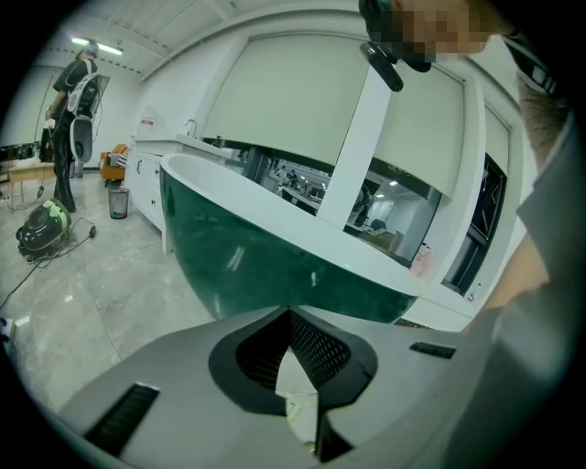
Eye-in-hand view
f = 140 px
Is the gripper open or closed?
The gripper looks closed, with its jaws together around something pale.
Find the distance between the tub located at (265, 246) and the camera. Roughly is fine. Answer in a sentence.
The camera sees the tub located at (265, 246) at a depth of 12 inches.
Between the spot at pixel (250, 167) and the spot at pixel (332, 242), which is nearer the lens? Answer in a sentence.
In the comparison between the spot at pixel (332, 242) and the spot at pixel (250, 167), the closer to the camera is the spot at pixel (332, 242).
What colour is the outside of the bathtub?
The outside of the bathtub is dark green.
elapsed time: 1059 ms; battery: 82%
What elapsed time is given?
1059 ms
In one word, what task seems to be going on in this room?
Cleaning
